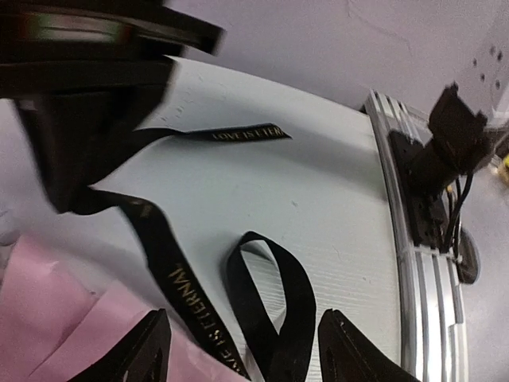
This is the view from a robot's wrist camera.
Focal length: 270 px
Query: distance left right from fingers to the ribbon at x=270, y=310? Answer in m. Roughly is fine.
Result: I'd say 0.02 metres to the right.
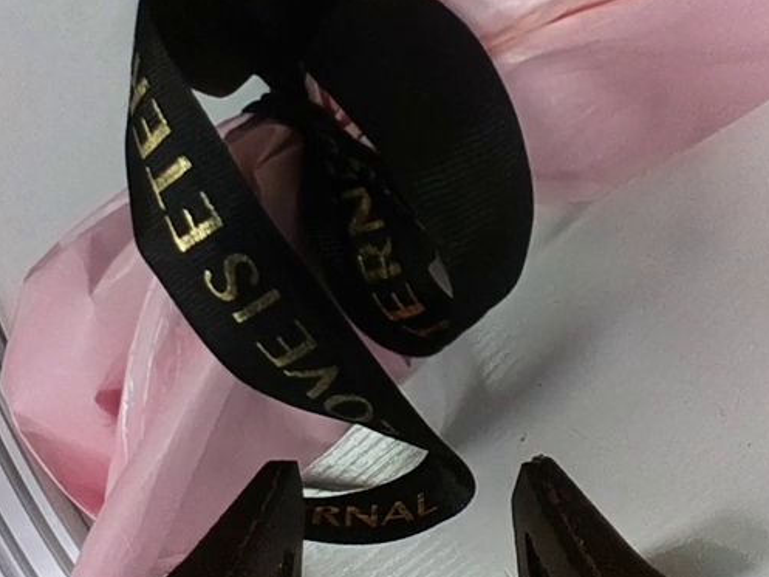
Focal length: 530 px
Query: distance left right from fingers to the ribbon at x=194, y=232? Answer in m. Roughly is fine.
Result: I'd say 0.04 metres to the left.
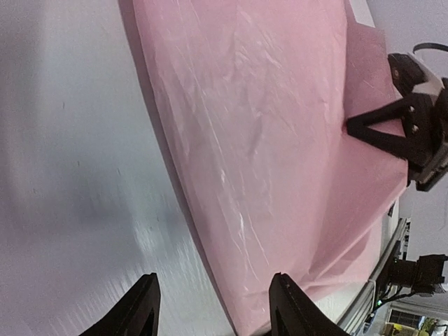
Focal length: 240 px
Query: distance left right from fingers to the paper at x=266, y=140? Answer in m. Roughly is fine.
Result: I'd say 0.03 metres to the right.
